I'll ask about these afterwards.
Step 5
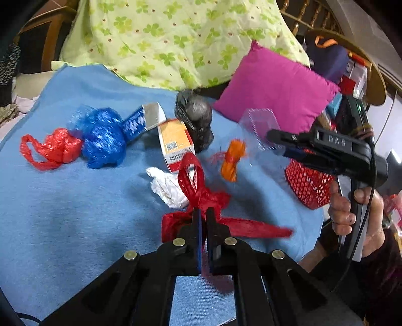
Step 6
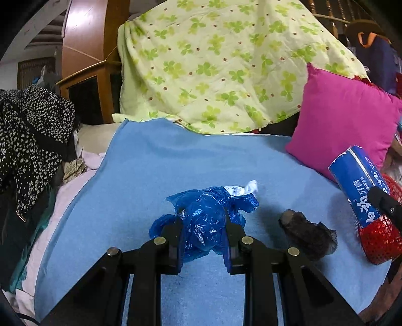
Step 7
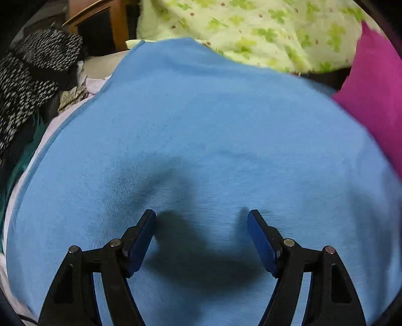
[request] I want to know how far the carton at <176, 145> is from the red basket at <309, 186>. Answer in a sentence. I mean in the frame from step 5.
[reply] As the crow flies, the carton at <176, 145> to the red basket at <309, 186> is 32.9 cm.
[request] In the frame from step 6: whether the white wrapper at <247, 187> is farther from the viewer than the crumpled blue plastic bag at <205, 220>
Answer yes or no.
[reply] yes
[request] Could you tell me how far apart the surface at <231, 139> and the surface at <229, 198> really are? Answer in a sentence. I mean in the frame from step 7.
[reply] The vector from the surface at <231, 139> to the surface at <229, 198> has a length of 7.5 cm.
